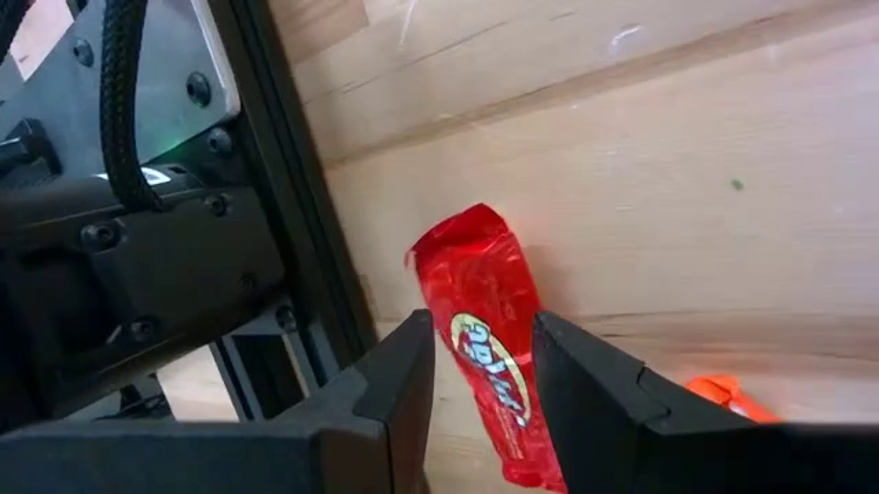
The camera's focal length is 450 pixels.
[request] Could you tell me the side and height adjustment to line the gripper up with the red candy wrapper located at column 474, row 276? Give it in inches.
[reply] left: 0.1 / up: 0.4
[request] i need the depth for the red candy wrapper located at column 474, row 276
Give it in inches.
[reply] 4.5
